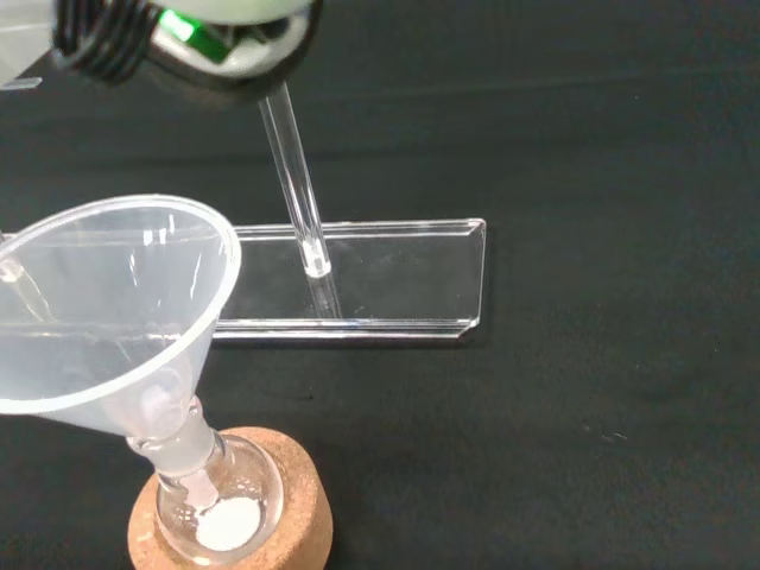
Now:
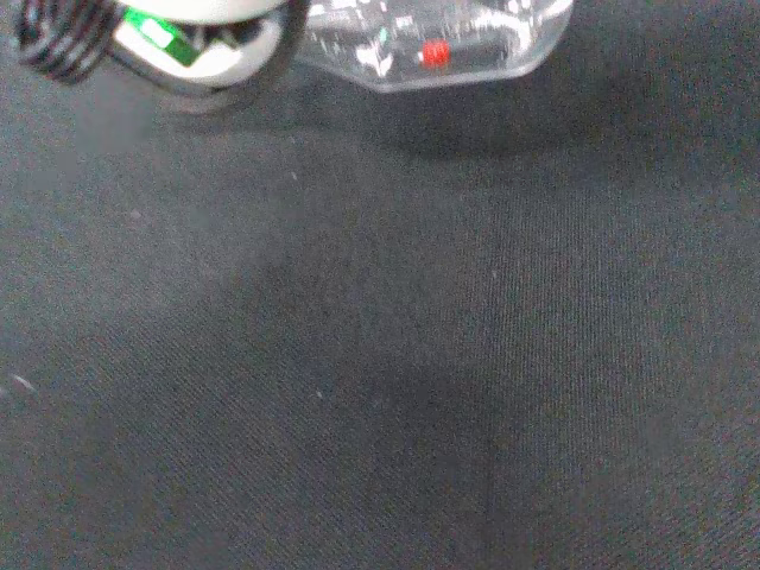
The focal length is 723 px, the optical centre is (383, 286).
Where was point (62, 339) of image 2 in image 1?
[628, 414]
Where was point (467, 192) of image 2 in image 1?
out of view
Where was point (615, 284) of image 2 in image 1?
out of view
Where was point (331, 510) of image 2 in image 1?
out of view
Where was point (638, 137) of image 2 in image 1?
out of view
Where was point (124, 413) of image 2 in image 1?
[680, 445]
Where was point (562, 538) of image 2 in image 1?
out of view
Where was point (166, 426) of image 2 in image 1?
[706, 450]
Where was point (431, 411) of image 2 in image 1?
out of view
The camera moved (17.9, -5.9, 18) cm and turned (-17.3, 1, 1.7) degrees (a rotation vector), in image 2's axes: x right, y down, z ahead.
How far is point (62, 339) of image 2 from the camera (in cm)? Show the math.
Same point in image 1: (628, 414)
Lens distortion: small
Without the rotation = (628, 414) rotated by (17.3, -1, -1.7) degrees = (613, 187)
Disparity in x = 613 − 62 = 551 px
Pixels from centre = 613 − 383 = 230 px
Depth = (focal length × move right − pixels from centre × move ahead) / disparity = (723 × 17.9 − 230 × 18) / 551 = (12941.7 − 4140) / 551 = 8801.7 / 551 = 16.0 cm
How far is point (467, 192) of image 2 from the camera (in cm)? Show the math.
Same point in image 1: out of view, so can't triangulate
Estimated depth ≈ 16.4 cm
